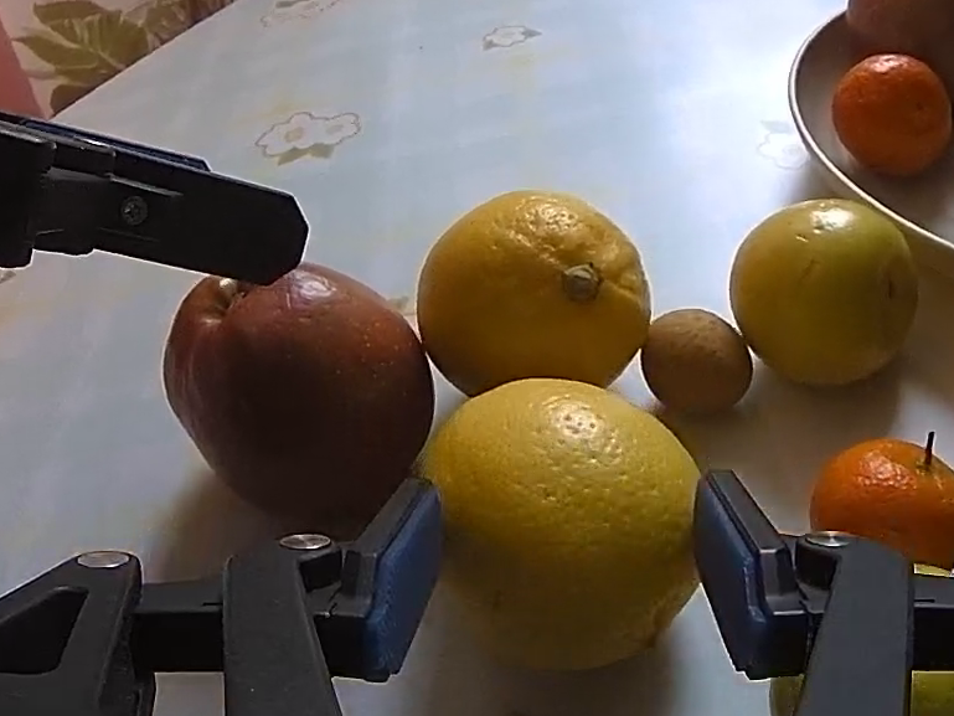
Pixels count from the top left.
the yellow-green fruit located at column 821, row 282 width estimate (centimetres) = 4.7
the yellow-green fruit located at column 821, row 282 to the big lemon located at column 566, row 494 straight line (centimetres) = 10.4
deeper object, the big lemon located at column 566, row 494 vs the yellow-green fruit located at column 821, row 282 = yellow-green fruit
